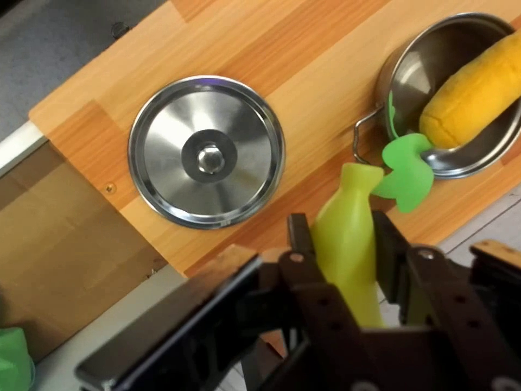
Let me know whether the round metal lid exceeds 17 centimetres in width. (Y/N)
N.
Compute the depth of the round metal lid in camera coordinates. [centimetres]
Approximately 25.1 centimetres.
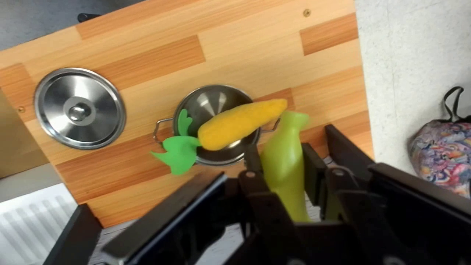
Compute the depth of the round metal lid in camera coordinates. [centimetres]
Approximately 30.8 centimetres.
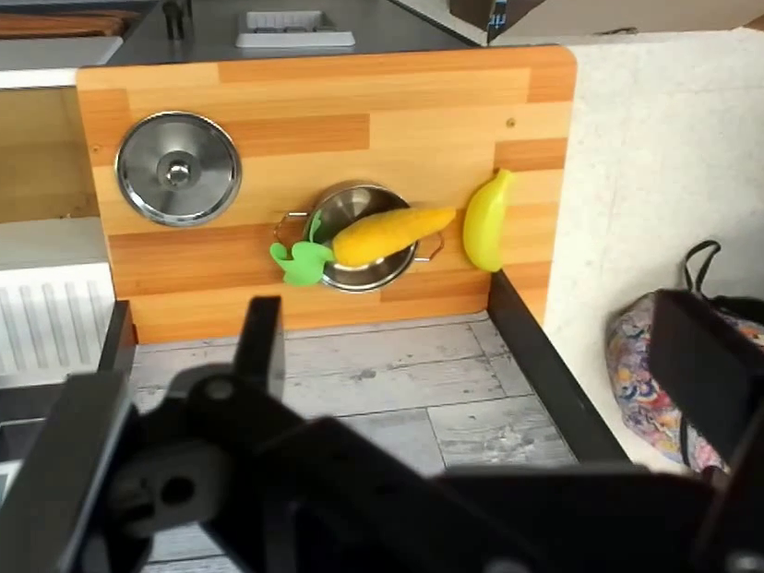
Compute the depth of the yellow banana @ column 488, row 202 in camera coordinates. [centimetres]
Approximately 58.6 centimetres.
